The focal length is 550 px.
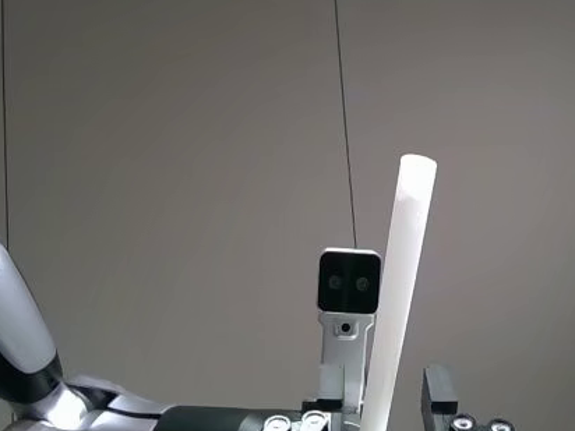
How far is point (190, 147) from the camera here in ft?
5.60

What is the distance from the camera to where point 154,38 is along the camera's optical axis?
1.77 meters

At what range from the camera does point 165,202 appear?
1683 millimetres

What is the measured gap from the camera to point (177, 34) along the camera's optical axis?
69.60 inches

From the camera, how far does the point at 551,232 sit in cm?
151.9

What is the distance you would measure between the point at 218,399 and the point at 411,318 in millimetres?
595

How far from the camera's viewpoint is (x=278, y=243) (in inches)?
64.62

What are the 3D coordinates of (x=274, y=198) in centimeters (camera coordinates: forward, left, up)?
(166.5, 3.6, 4.9)

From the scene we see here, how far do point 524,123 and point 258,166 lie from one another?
0.82 meters

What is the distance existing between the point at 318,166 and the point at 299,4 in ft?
1.74

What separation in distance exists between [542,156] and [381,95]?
523 millimetres

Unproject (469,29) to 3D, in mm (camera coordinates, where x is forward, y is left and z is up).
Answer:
(1706, -580, 592)

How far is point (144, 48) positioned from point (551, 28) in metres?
1.29

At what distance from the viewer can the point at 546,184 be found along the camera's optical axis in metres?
1.56

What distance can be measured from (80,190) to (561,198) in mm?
1428

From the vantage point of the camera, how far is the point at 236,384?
1580 mm

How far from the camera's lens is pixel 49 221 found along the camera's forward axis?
5.559 ft

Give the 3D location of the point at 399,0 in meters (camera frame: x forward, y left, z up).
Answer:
(1.743, -0.361, 0.688)
